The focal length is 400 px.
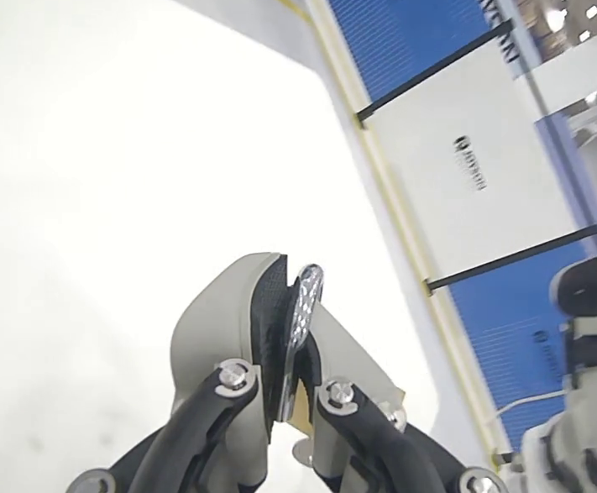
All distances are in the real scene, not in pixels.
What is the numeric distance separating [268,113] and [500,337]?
10.133ft

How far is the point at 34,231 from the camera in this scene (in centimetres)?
21.8

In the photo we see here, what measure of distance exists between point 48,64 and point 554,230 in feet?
10.307

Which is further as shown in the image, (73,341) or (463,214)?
(463,214)

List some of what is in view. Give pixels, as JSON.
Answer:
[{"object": "shackle", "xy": [306, 287]}]

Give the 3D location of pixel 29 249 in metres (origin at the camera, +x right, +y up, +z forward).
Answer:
(-0.144, -0.001, 0.213)

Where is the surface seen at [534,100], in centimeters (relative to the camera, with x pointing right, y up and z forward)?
(158.9, 98.3, 276.7)

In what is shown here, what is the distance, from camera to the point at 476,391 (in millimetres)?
3130

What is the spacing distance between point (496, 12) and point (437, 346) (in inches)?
92.02

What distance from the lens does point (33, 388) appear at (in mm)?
186

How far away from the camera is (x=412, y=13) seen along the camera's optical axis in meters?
3.060

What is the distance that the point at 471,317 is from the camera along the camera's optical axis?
10.159ft

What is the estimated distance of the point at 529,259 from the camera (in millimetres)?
2847

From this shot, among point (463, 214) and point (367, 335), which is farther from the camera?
point (463, 214)

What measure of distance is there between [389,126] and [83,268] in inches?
128.70

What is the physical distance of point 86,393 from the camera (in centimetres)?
20.6

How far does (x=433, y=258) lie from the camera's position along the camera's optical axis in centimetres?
319.4

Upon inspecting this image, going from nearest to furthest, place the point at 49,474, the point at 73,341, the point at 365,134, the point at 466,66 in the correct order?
the point at 49,474 < the point at 73,341 < the point at 466,66 < the point at 365,134
